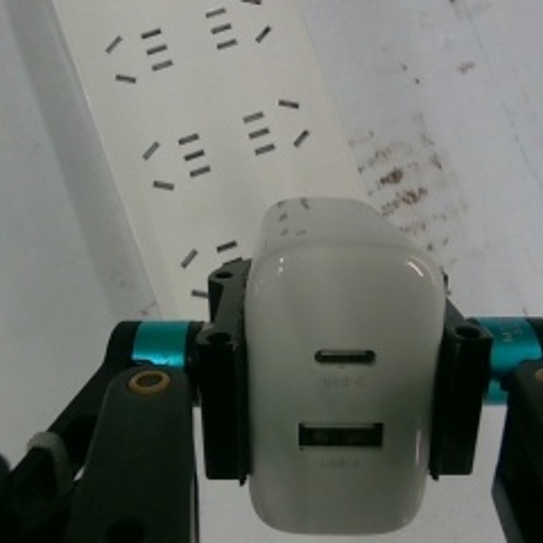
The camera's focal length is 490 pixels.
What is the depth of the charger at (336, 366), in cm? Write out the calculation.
Physical size ≈ 2.9 cm
Endpoints: (250, 366), (435, 366)
Apparent size = 435 - 250 = 185 px
Distance from the camera = focal length · physical size / apparent size = 490 · 2.9 / 185 = 7.7 cm
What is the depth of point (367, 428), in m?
0.079
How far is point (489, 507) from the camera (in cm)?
20.7
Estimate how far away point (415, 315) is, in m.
0.075
